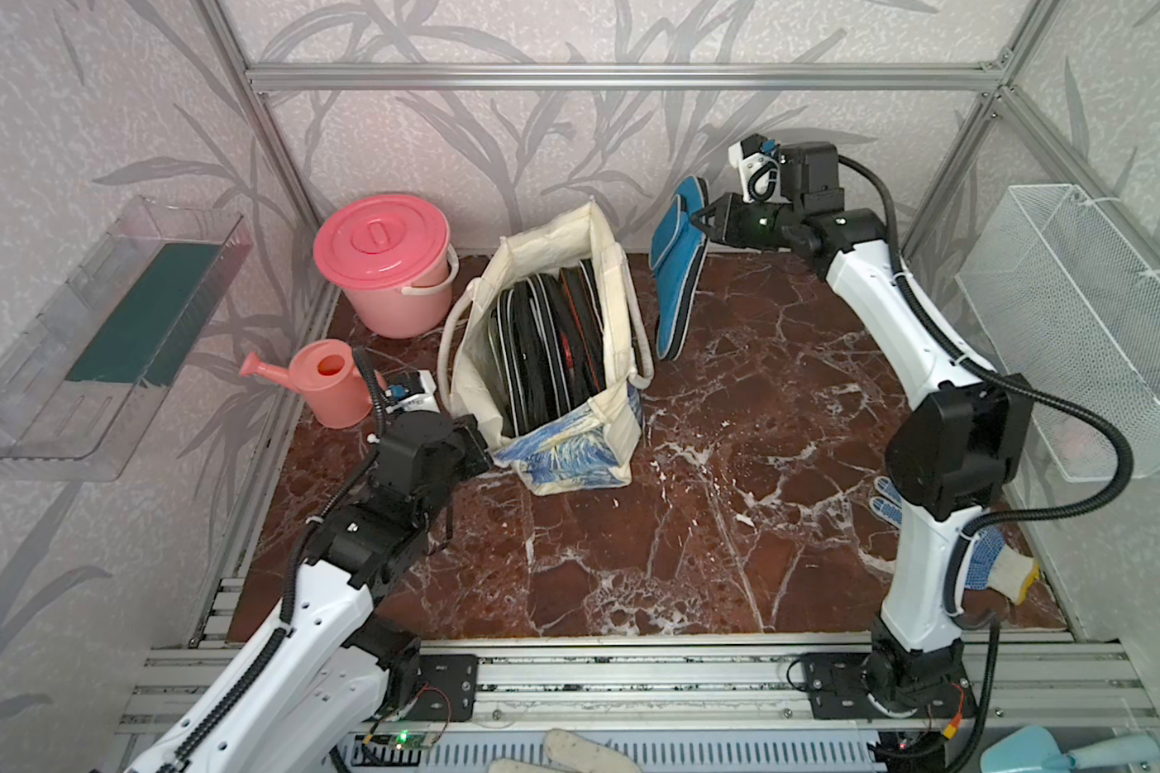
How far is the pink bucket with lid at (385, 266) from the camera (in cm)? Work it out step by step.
True span: about 24.6 cm
Endpoints: (385, 196), (385, 336)
Span in pixels = 336 - 196 = 140 px
Focal length: about 610 px
Depth = focal length * true span / span in pixels = 610 * 24.6 / 140 = 107.2 cm
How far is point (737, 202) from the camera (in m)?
0.779
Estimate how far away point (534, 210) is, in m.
1.198
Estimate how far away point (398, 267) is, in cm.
96.0
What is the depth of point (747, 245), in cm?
81.1
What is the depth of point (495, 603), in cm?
81.8
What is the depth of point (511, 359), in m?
0.851
